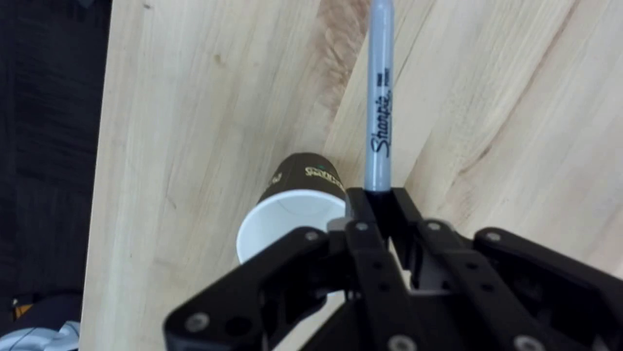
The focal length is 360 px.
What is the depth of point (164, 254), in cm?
37.5
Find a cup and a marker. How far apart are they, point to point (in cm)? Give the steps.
Cup: at (309, 170), depth ≈ 27.6 cm
Marker: at (379, 98), depth ≈ 15.7 cm
Offset across the image ≈ 4.4 cm
Depth offset = 27.6 - 15.7 = 11.9 cm
Distance = √(offset across the image² + depth offset²) = √(4.4² + 11.9²) = 12.7 cm
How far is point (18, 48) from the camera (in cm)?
117.4
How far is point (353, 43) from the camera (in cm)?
28.8
